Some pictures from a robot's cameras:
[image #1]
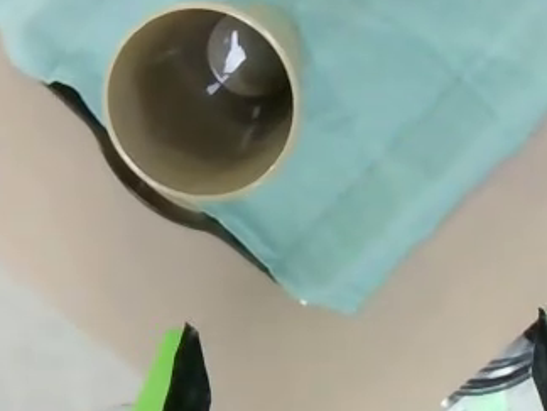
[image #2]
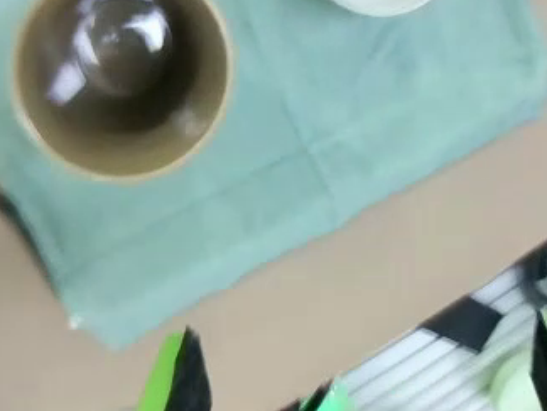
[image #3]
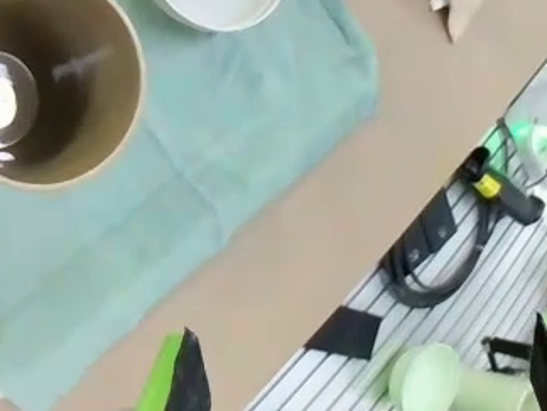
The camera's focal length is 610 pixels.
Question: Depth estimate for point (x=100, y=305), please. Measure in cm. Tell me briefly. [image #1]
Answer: 49.8 cm.

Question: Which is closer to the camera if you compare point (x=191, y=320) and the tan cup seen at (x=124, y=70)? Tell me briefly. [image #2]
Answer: The tan cup seen at (x=124, y=70) is closest.

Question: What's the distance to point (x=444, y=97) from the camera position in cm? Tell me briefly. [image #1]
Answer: Looks like 39.6 cm.

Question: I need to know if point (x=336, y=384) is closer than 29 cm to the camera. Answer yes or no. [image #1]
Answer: no

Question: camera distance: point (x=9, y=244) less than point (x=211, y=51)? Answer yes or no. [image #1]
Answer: no

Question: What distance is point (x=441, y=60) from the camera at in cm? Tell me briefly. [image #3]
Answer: Depth: 59.6 cm.

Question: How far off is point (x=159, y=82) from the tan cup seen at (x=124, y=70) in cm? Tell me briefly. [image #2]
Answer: Straight line: 2.5 cm.

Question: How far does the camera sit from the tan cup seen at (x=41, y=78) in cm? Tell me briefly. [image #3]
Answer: 34.6 cm from the camera.

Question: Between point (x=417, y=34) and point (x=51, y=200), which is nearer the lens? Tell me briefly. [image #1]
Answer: The closer one is point (x=417, y=34).

